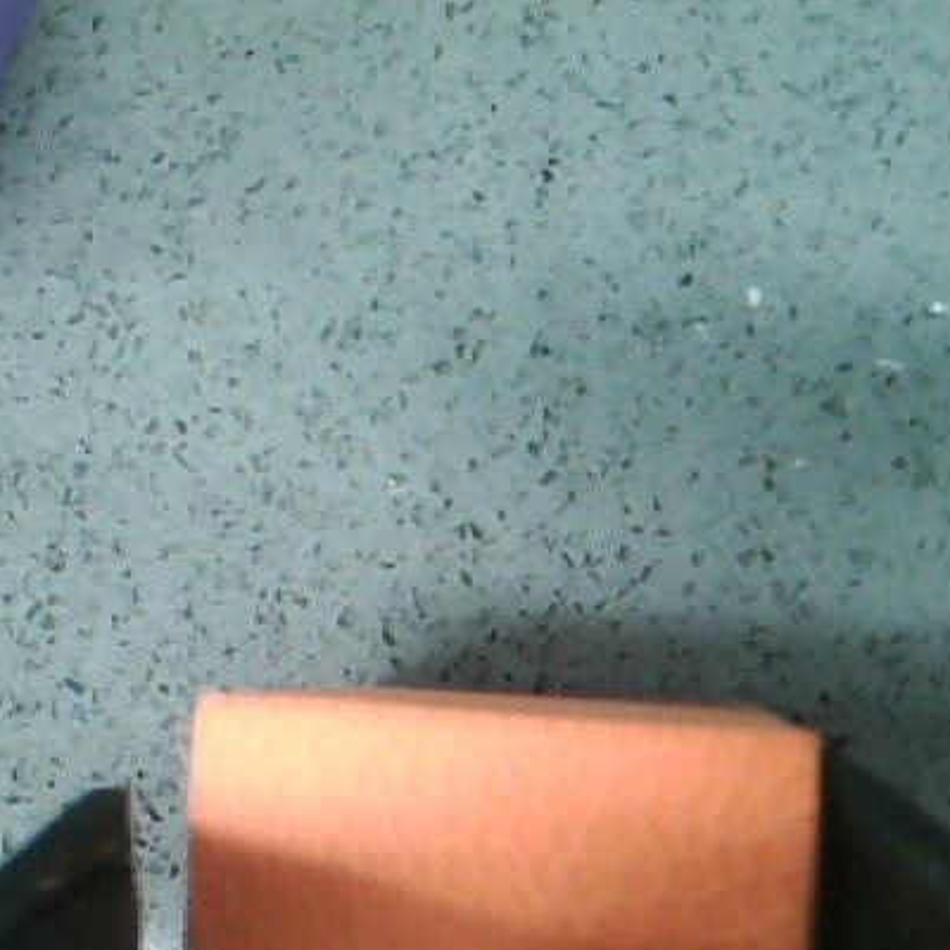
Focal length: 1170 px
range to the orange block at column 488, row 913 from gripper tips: 0.7cm
